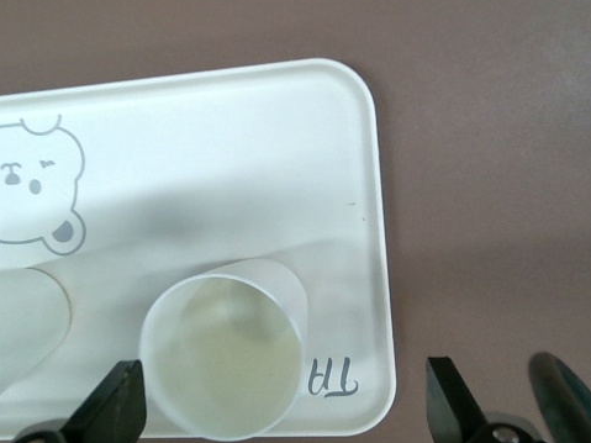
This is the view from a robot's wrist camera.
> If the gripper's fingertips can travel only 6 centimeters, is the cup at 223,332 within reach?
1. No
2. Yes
1
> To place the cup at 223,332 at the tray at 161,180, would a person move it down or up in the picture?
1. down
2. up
2
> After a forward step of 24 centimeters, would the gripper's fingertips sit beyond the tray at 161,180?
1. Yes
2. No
1
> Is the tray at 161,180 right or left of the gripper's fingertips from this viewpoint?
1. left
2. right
1
